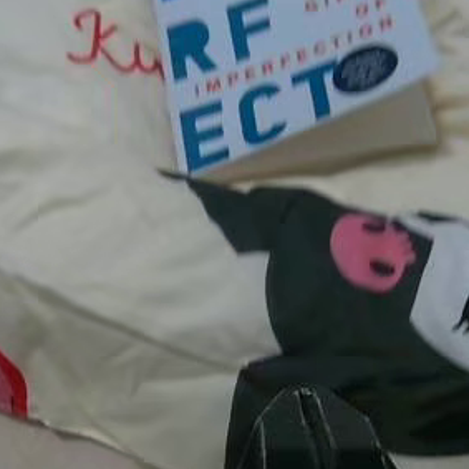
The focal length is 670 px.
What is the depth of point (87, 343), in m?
0.30
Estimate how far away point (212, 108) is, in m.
0.36
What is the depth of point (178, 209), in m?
0.31
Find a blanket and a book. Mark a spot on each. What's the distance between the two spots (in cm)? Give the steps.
Blanket: pixel (50, 249), depth ≈ 30.0 cm
Book: pixel (274, 38), depth ≈ 36.2 cm
Offset in the image plane ≈ 15.8 cm
Depth offset = 36.2 − 30.0 = 6.2 cm
Total distance = √(offset in the image plane² + depth offset²) = √(15.8² + 6.2²) = 17.0 cm
